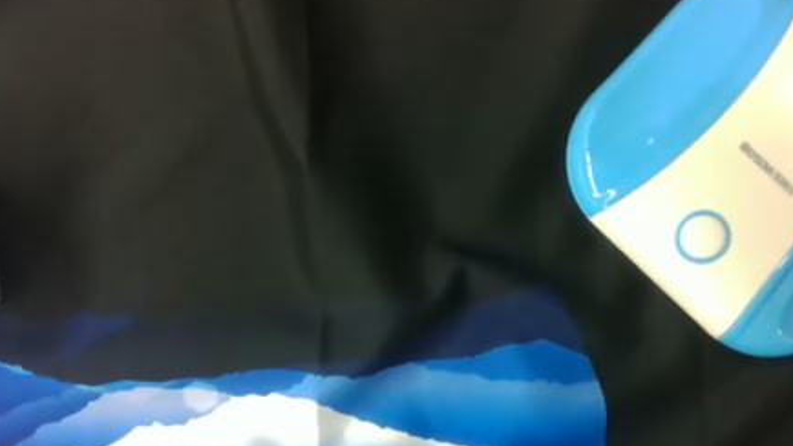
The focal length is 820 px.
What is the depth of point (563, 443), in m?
0.437
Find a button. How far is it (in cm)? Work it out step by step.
Position in the image: (700, 233)
Opposite edges: (676, 236), (729, 236)
Size in pixels = 729 - 676 = 53 px
Real size ≈ 2.5 cm
Distance = focal length · real size / size in pixels = 820 · 2.5 / 53 = 38.7 cm
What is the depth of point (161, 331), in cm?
42.8
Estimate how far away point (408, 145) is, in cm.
42.9
